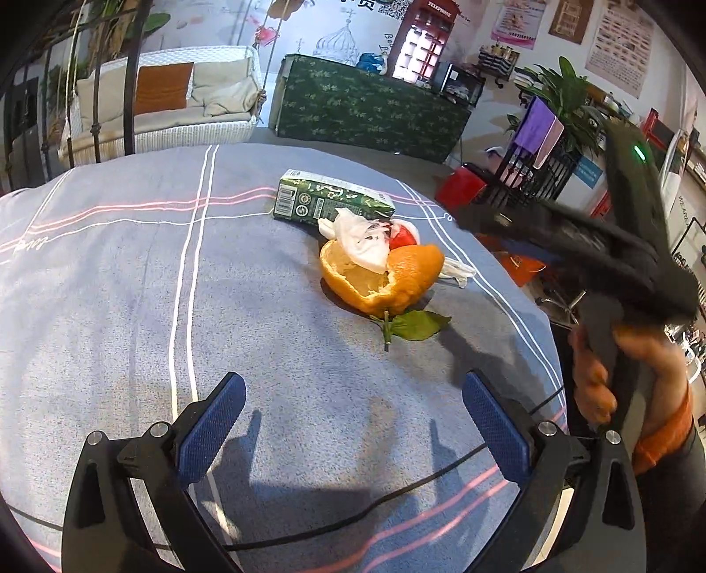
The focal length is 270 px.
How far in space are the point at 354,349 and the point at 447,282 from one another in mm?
145

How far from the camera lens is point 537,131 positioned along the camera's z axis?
3.426 feet

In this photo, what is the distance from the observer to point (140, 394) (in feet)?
0.385

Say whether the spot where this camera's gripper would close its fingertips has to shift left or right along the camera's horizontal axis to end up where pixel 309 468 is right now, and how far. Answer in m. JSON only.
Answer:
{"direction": "left", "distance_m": 0.022}

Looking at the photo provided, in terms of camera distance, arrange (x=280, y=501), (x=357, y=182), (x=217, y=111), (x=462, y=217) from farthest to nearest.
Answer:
1. (x=217, y=111)
2. (x=357, y=182)
3. (x=462, y=217)
4. (x=280, y=501)

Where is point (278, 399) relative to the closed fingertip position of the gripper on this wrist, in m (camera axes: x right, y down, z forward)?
(-0.043, 0.024, 0.012)

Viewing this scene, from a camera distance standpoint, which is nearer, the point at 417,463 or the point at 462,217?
the point at 417,463

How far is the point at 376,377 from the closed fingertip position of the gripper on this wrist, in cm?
4.2

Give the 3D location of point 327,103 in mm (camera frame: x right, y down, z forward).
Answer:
(-214, -1557, 1773)

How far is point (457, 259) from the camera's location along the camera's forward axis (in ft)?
1.029

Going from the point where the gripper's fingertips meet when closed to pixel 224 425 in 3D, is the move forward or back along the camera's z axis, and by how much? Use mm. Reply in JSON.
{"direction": "back", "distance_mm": 46}

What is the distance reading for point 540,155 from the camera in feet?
3.984

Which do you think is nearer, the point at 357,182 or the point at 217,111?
the point at 357,182

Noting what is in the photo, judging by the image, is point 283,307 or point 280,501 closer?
point 280,501

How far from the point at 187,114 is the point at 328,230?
1397 mm

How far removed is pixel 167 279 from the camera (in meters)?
0.181

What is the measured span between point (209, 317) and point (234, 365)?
44 millimetres

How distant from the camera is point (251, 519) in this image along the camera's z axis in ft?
0.294

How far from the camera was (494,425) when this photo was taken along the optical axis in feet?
0.249

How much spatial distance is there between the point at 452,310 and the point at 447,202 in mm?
1693

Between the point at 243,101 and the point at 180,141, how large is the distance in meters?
0.377

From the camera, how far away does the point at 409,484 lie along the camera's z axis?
119 mm

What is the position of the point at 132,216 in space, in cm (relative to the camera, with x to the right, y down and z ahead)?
(-24.5, -8.9, 21.5)

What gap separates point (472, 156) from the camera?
237.4 centimetres

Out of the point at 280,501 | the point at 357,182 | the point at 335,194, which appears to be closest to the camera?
the point at 280,501

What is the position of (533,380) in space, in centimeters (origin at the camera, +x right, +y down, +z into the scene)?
(16.2, 7.6, 19.8)

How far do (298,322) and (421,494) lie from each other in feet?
0.454
